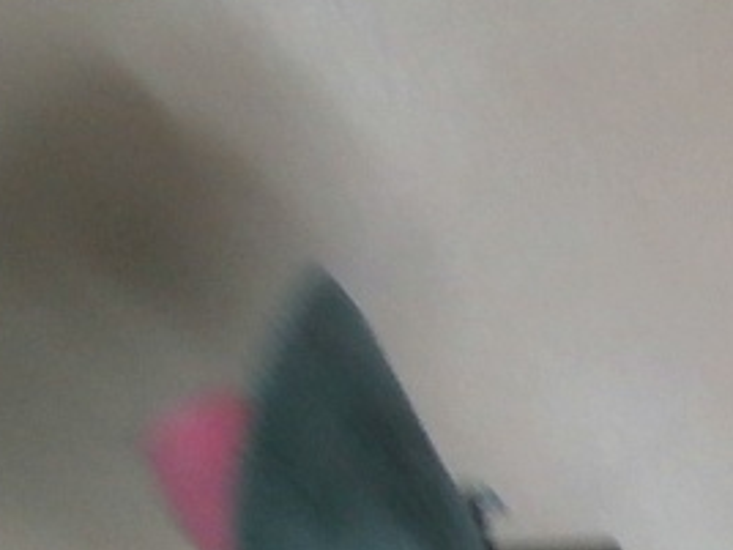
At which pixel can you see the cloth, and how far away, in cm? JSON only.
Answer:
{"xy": [351, 485], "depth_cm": 25.8}

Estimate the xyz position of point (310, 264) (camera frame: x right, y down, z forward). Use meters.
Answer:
(-0.025, -0.005, 0.517)

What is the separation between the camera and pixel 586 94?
0.53 meters

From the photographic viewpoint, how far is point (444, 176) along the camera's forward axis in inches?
20.60

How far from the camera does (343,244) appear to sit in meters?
0.52

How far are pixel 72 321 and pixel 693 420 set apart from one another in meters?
0.41

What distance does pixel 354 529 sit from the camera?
0.844 ft

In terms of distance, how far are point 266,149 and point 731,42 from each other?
25.8 cm

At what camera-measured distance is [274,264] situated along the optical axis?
0.51 m

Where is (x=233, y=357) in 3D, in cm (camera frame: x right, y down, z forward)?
(-6.2, 3.9, 52.7)

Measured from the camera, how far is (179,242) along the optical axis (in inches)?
19.17

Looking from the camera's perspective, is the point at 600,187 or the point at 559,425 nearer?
the point at 600,187

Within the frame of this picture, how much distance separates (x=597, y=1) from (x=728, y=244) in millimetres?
196

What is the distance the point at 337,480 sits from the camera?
0.843 feet

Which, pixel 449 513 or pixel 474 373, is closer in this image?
pixel 449 513

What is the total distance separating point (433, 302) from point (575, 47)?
0.15 metres

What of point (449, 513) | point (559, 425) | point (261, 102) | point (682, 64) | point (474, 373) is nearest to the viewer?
point (449, 513)

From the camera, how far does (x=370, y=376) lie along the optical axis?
27.0 centimetres
